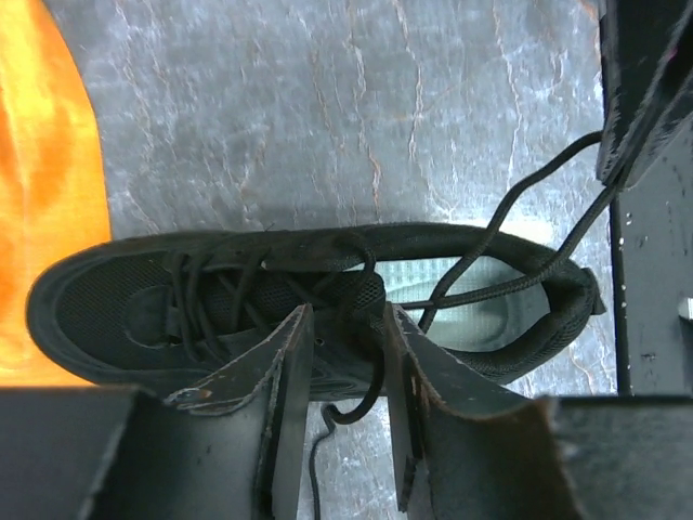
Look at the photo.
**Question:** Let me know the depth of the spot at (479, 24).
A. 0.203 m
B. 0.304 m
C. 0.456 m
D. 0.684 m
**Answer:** B.

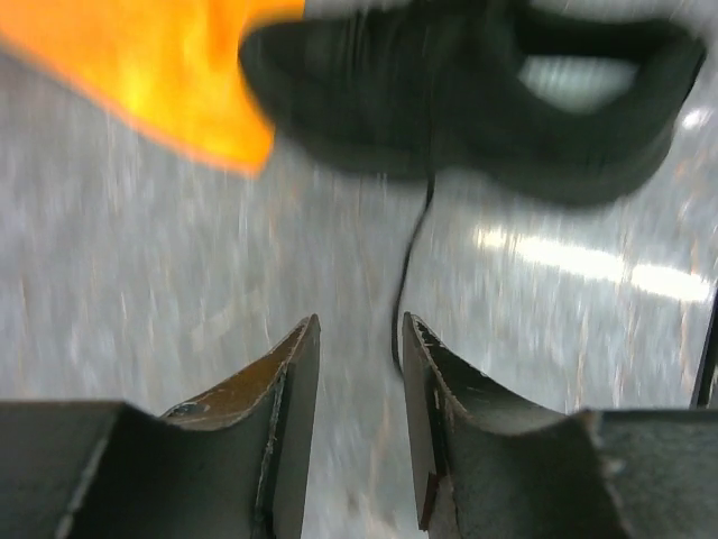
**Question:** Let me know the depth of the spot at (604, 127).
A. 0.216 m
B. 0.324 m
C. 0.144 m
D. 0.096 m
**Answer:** A.

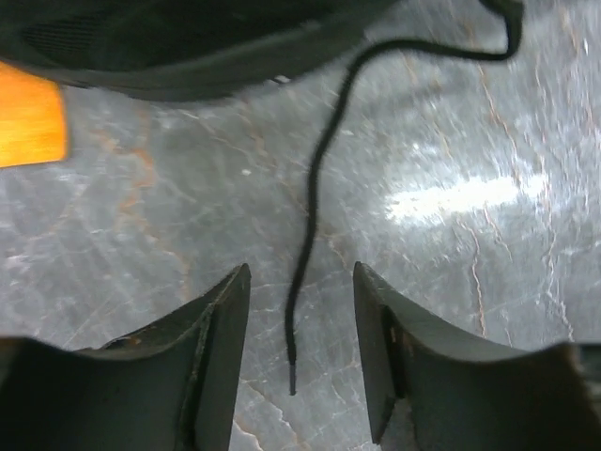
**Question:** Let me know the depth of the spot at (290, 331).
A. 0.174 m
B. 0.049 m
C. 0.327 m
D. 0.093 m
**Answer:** A.

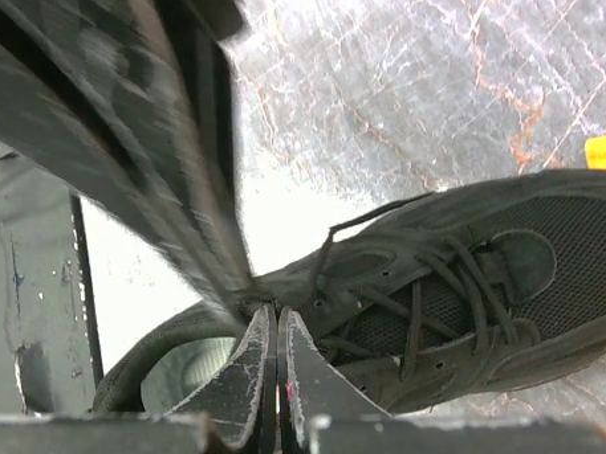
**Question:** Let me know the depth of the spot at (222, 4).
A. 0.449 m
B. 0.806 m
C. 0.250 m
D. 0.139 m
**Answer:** D.

